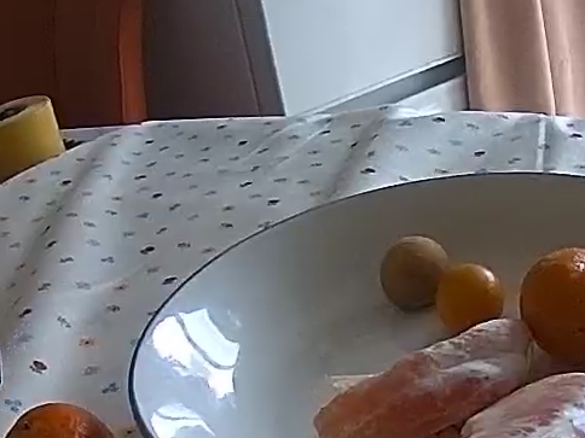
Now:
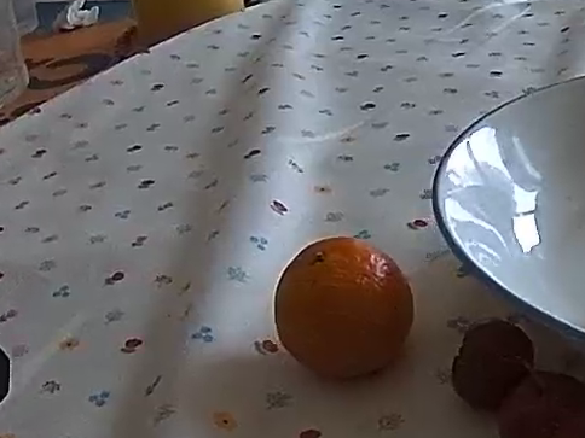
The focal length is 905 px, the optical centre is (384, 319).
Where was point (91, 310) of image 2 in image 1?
out of view
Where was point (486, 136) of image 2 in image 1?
[207, 284]
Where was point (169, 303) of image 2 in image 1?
out of view
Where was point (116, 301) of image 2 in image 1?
out of view
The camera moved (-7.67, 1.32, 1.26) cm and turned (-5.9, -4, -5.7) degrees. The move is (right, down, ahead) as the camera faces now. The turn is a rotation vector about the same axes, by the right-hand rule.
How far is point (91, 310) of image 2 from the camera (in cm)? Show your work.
Match in image 1: out of view, so can't triangulate
Depth ≈ 32.2 cm
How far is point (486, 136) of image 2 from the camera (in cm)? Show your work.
Match in image 1: (207, 284)
Lens distortion: small
Without the rotation = (207, 284) rotated by (5.9, 4, 5.7) degrees = (279, 177)
Disparity in x = 279 − 486 = -207 px
Pixels from centre = 279 − 384 = -105 px
Depth = (focal length × move right − pixels from centre × move ahead) ÷ disparity = (905 × (-7.67) − (-105) × 1.26) ÷ (-207) = (-6941.35 − (-132.3)) ÷ (-207) = -6809.05 ÷ (-207) = 32.9 cm
